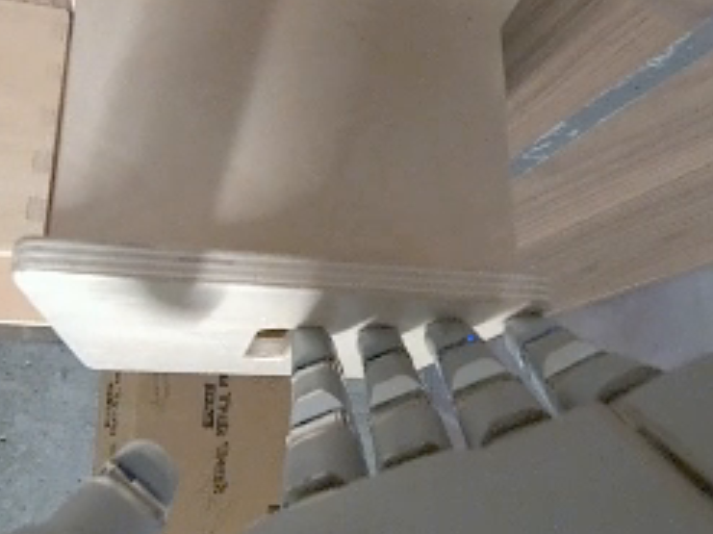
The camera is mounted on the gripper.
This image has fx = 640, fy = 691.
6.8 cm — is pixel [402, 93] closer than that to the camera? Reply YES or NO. NO.
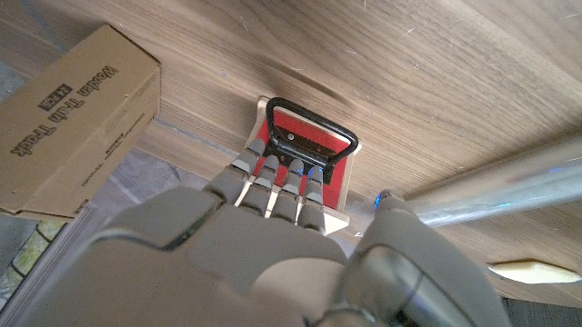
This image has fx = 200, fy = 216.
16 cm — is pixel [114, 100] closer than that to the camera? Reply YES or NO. NO.
